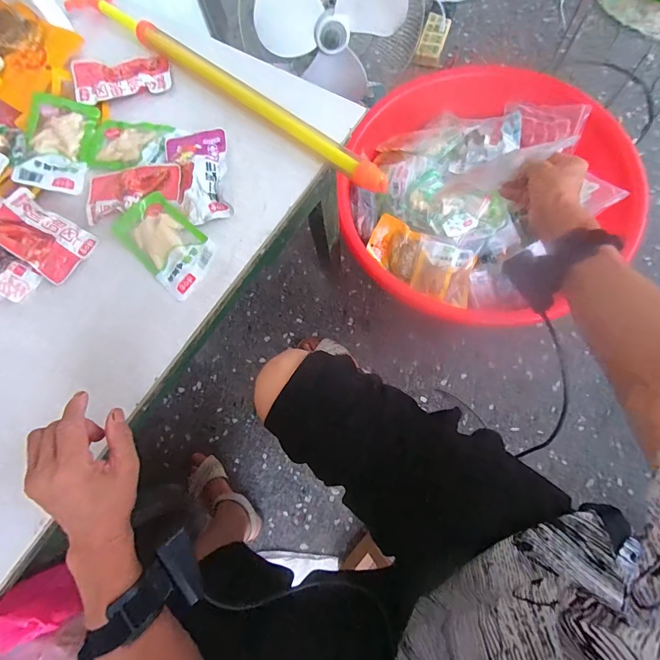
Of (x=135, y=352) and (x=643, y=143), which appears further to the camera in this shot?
(x=643, y=143)

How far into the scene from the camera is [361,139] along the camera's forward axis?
80.5 cm

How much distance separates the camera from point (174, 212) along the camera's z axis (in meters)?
0.44

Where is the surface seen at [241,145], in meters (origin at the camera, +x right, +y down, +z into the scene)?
(-0.121, -0.251, 0.472)

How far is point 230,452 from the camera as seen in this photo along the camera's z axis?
82.5 cm

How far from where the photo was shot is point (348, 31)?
0.79 meters

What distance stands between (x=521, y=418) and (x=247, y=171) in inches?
29.70

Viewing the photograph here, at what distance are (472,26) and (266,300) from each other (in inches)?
42.14

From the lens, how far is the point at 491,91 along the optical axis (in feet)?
2.73

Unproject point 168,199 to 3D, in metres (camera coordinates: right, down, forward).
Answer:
(-0.208, -0.168, 0.447)

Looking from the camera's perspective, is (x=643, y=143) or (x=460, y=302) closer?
(x=460, y=302)

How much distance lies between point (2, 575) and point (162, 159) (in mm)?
514

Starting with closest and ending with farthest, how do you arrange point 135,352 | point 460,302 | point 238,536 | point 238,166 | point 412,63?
point 135,352 < point 238,166 < point 238,536 < point 460,302 < point 412,63

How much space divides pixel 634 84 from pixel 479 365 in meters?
0.89

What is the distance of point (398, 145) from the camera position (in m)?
0.84

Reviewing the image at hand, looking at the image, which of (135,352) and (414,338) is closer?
(135,352)

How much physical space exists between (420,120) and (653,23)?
461mm

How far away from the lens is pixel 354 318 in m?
0.89

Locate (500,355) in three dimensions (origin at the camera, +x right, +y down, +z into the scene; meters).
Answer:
(0.411, 0.060, 0.837)

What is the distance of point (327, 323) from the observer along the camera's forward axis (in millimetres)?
882

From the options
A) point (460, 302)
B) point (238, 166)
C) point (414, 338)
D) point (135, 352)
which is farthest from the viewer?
point (414, 338)

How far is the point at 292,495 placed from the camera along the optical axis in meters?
0.79

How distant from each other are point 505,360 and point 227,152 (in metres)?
0.74
